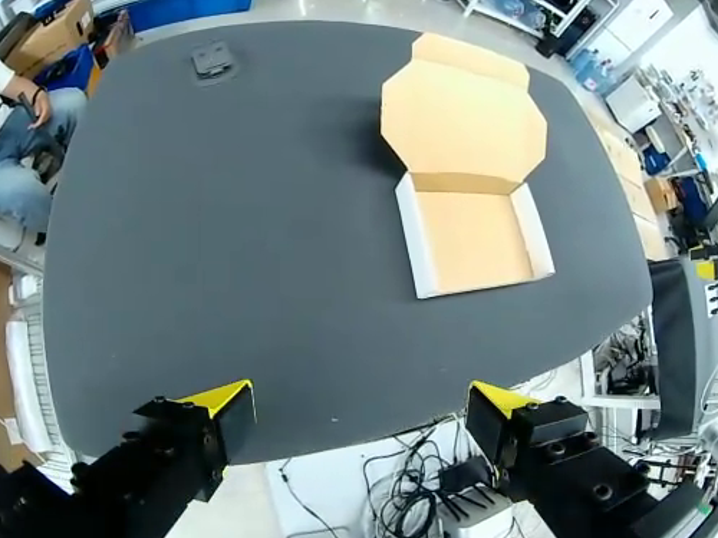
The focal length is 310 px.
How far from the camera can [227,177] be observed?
32.8cm

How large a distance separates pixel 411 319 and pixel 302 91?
354 millimetres

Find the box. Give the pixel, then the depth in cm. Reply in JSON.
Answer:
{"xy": [473, 237], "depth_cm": 37.9}

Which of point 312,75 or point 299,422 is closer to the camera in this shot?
point 299,422

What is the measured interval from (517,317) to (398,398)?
0.645ft

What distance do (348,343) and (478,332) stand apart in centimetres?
16.3

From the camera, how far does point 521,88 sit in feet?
1.08

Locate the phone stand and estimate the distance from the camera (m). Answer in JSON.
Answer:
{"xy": [211, 60], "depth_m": 0.353}

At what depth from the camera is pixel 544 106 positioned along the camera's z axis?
543 millimetres

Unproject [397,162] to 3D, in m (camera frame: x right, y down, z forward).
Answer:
(0.050, -0.142, 0.384)

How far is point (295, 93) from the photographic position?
383 millimetres

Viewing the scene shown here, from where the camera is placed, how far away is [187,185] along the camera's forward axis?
31.3 centimetres

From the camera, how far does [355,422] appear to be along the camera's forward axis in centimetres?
28.9

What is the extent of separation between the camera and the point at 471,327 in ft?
1.14

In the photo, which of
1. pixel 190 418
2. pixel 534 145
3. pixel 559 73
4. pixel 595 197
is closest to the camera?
pixel 190 418

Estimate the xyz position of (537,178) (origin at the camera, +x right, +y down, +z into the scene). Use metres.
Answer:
(0.313, -0.162, 0.451)

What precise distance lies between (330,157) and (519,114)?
0.27m

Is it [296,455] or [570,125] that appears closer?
[296,455]

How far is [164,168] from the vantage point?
0.31 meters
